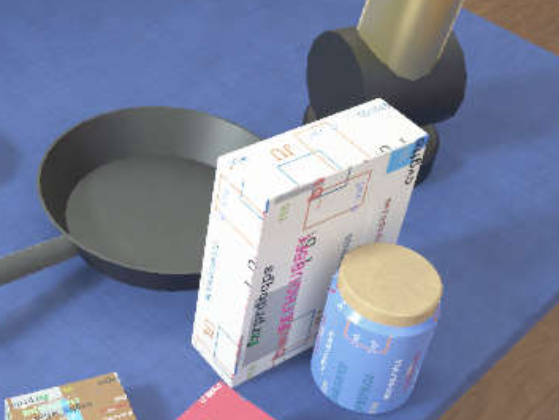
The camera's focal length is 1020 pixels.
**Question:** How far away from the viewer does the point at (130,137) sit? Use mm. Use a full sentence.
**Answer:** From the viewpoint of this photo, the point at (130,137) is 1011 millimeters away.

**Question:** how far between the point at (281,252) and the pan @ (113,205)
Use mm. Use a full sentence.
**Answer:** The real-world distance between the point at (281,252) and the pan @ (113,205) is approximately 269 millimeters.

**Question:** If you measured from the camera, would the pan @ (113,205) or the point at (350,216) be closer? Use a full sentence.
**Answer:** Comparing the pan @ (113,205) and the point at (350,216), the smaller distance from the camera belongs to the point at (350,216).

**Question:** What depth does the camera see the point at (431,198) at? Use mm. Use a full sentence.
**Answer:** In this image, the depth of the point at (431,198) is roughly 1044 millimeters.

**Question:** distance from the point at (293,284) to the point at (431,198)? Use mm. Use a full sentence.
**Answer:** The estimated distance from the point at (431,198) to the point at (293,284) is 307 millimeters.

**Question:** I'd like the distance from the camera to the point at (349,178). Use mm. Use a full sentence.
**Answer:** From where the picture was taken, the point at (349,178) is about 740 millimeters away.

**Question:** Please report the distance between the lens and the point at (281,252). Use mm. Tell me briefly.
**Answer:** The point at (281,252) sits 741 millimeters from the camera.

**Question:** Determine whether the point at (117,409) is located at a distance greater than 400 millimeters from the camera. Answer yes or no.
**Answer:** Yes

